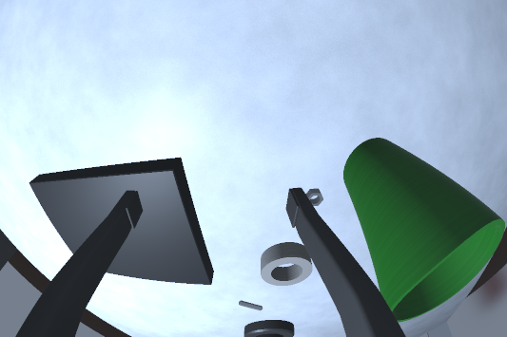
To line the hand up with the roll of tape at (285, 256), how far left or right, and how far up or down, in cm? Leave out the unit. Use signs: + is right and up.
+6.4, -6.9
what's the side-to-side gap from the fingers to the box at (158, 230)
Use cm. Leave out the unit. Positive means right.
-4.9
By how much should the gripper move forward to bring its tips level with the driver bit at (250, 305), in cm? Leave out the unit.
2.6
